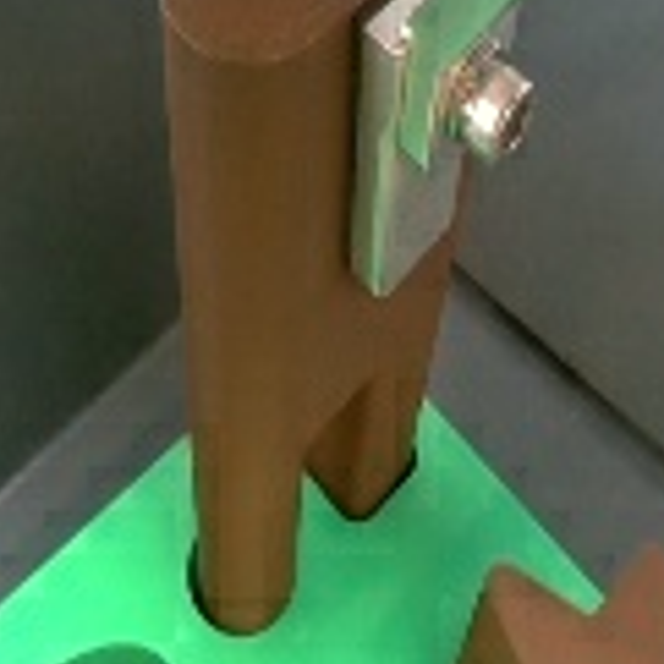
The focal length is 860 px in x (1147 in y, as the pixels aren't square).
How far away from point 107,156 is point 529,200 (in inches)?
5.91

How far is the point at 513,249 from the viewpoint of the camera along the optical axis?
317 millimetres

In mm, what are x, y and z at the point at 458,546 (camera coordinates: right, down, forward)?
(32, 40, 217)

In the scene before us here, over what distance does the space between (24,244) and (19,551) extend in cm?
7.1

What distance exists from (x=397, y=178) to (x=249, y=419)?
4.4 cm

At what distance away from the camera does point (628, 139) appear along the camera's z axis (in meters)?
0.297

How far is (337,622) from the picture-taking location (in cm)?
20.5

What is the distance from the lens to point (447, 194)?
0.148 metres

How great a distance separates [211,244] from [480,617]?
77mm

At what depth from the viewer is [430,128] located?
11.7 centimetres

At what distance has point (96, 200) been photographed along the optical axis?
0.874 feet

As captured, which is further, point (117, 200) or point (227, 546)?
point (117, 200)

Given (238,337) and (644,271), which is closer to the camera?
(238,337)

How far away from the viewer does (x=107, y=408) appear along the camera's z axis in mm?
287

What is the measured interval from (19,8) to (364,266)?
14.0 cm

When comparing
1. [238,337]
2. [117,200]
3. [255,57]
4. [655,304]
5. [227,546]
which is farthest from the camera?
[655,304]

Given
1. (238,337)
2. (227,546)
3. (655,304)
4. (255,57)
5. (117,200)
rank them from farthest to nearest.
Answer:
(655,304) → (117,200) → (227,546) → (238,337) → (255,57)

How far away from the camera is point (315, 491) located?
223 millimetres

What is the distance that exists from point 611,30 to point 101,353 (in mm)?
194

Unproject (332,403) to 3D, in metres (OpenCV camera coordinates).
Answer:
(0.000, 0.010, 0.167)

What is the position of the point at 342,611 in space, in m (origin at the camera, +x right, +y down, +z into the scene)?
(0.003, 0.051, 0.206)

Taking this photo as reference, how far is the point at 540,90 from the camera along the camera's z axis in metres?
0.312

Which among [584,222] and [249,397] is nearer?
[249,397]
